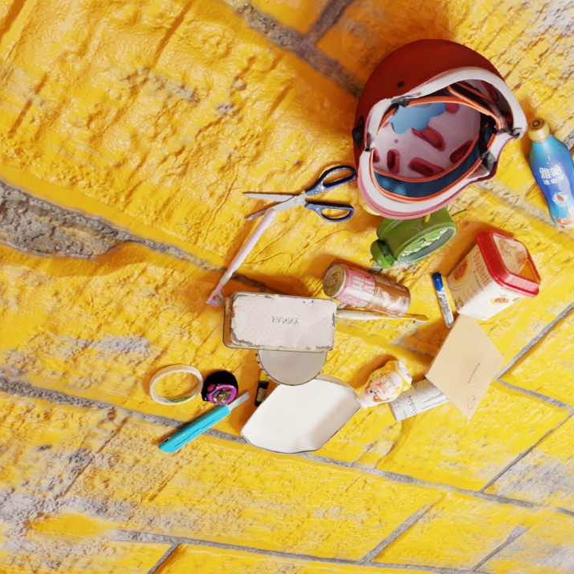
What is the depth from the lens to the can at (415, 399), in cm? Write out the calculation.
Opposite edges: (390, 409), (438, 389)
Real size across the line of sight ≈ 10.2 cm
Apparent size = √((438 - 390)² + (409 - 389)²) = 52 px
Focal length ≈ 730 px
Depth = focal length · real size / apparent size = 730 · 10.2 / 52 = 143.2 cm
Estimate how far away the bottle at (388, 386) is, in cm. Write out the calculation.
Opposite edges: (359, 402), (407, 368)
Real size across the line of sight ≈ 10.9 cm
Apparent size = √((407 - 359)² + (402 - 368)²) = 59 px
Depth = focal length · real size / apparent size = 730 · 10.9 / 59 = 134.9 cm
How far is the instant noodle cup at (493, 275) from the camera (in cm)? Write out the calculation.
Opposite edges: (449, 292), (529, 252)
Real size across the line of sight ≈ 15.0 cm
Apparent size = √((529 - 449)² + (292 - 252)²) = 89 px
Depth = focal length · real size / apparent size = 730 · 15.0 / 89 = 123.0 cm
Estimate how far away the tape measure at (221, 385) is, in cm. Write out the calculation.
Opposite edges: (201, 390), (238, 390)
Real size across the line of sight ≈ 6.2 cm
Apparent size = 238 - 201 = 37 px
Depth = focal length · real size / apparent size = 730 · 6.2 / 37 = 122.3 cm
